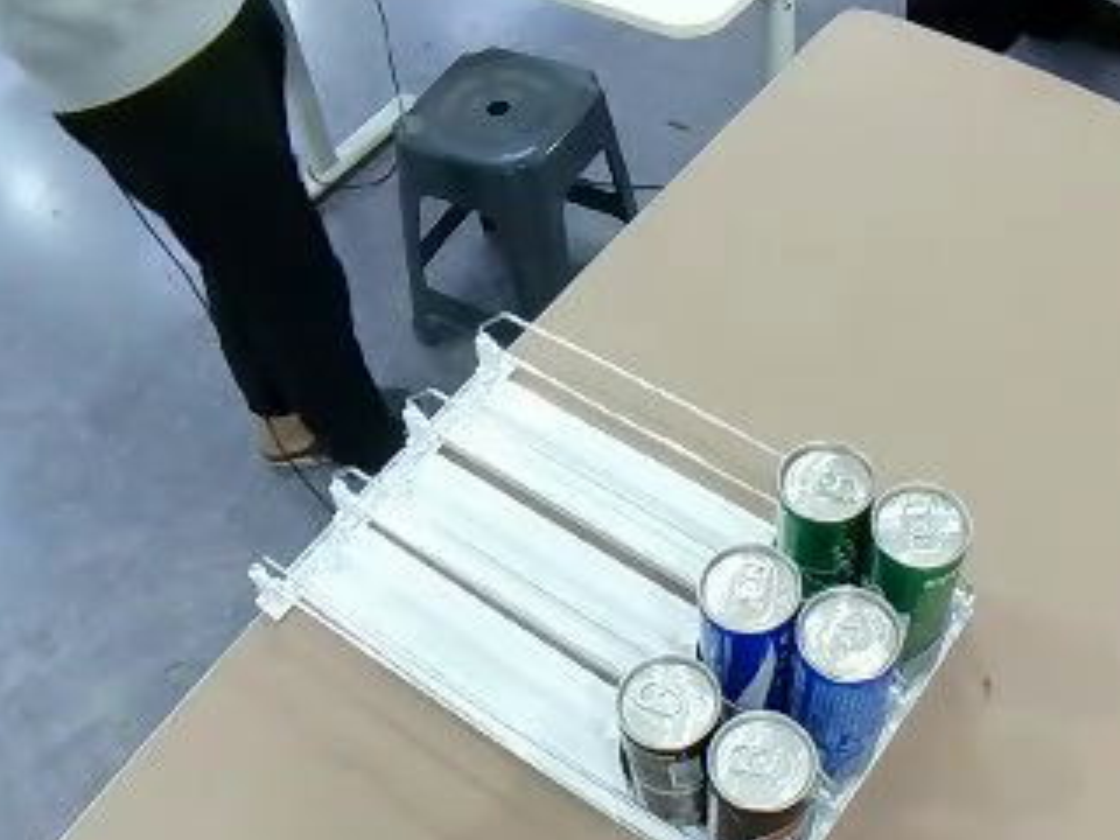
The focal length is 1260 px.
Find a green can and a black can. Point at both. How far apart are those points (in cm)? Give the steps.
Green can: pixel (918, 526), depth ~ 62.7 cm
Black can: pixel (764, 771), depth ~ 58.3 cm
Difference across the image ~ 14.3 cm
Depth difference = 62.7 - 58.3 = 4.4 cm
Straight-line distance = sqrt(difference across the image**2 + depth difference**2) = sqrt(14.3**2 + 4.4**2) = 15.0 cm
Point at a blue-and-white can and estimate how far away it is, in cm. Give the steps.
Location: (747, 589)
Edge pixels: (701, 628), (792, 628)
Span in pixels = 792 - 701 = 91 px
Real span ~ 4.5 cm
Depth = focal length * real span / span in pixels = 1260 * 4.5 / 91 = 62.3 cm
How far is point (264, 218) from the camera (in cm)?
134.7
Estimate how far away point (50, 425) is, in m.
2.077
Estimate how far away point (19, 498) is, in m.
1.995
